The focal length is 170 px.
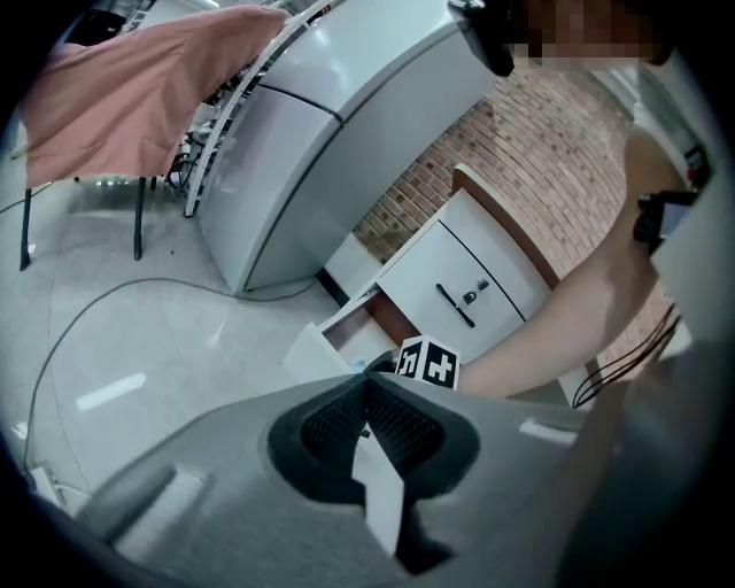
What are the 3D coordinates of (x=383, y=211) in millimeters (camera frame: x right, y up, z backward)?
(79, 449, -920)

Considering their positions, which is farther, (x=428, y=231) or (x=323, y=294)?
(x=323, y=294)

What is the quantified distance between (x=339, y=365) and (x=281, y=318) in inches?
23.51

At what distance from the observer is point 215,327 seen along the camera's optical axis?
47.3 cm

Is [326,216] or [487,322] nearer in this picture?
[487,322]

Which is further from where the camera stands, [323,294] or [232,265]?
[323,294]

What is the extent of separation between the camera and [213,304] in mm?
509

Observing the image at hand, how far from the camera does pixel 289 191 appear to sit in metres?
0.415

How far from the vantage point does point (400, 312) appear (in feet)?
1.584

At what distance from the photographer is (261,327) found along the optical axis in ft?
2.018

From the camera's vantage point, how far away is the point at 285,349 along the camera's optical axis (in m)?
0.635

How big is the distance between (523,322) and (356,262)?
2.795 feet

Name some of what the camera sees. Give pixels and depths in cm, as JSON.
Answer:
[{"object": "drawer", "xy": [333, 339], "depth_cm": 42.4}]

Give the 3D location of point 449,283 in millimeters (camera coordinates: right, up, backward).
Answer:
(167, 17, -337)

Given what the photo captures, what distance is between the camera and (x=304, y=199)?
0.483 m

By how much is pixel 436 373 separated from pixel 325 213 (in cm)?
65.0

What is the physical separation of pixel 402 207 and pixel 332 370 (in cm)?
88.7

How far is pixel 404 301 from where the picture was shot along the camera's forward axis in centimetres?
38.4
